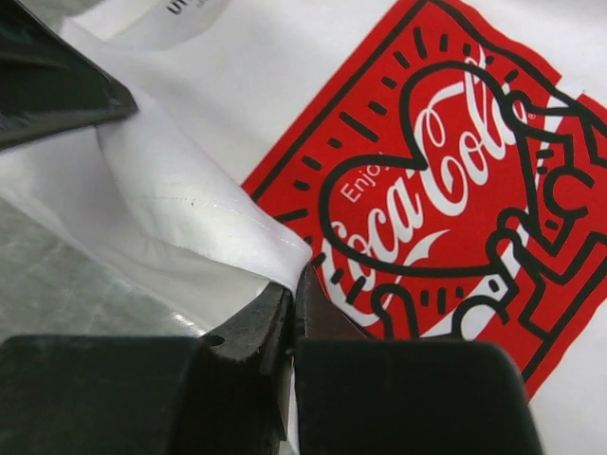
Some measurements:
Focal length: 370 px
> For my depth test, please say which of the surface at (56, 243) and the surface at (223, 358) is the farther object.
the surface at (56, 243)
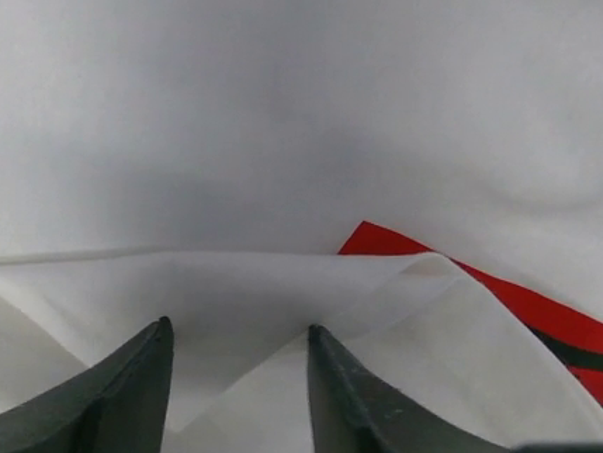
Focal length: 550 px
> For my depth test, please say which of the surface at (172, 3) and the surface at (430, 144) is the farther object.
the surface at (430, 144)
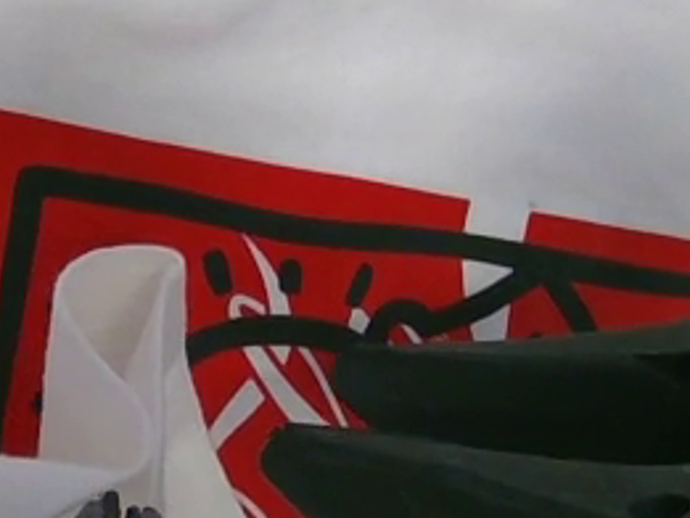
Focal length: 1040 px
> For my depth test, please say which of the surface at (656, 186) and the surface at (241, 400) is the farther object.
the surface at (656, 186)
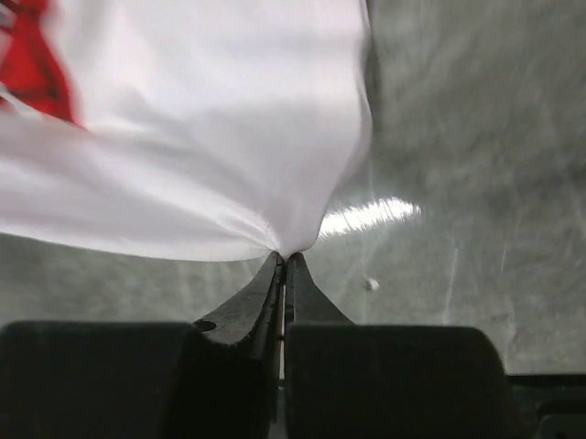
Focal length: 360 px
> For my depth test, please say which of the surface at (192, 92) and the surface at (254, 307) is the farther object.
the surface at (192, 92)
